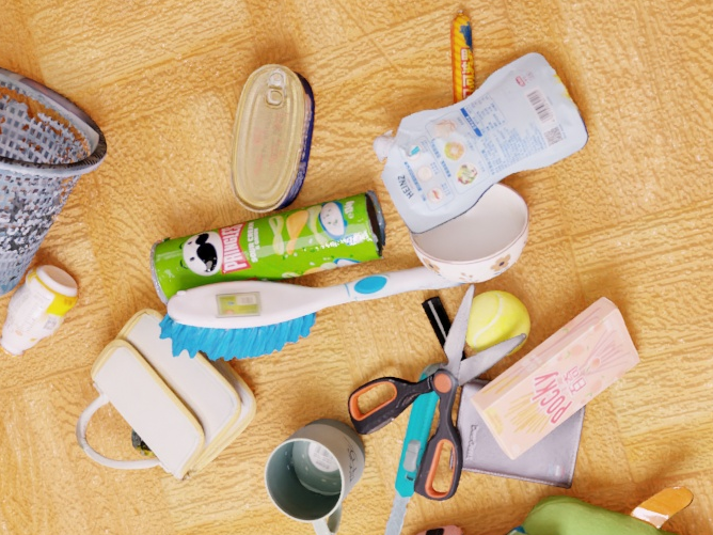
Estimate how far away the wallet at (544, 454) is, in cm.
96.9
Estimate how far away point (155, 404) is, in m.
1.003
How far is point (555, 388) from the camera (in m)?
0.901
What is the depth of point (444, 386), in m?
0.952
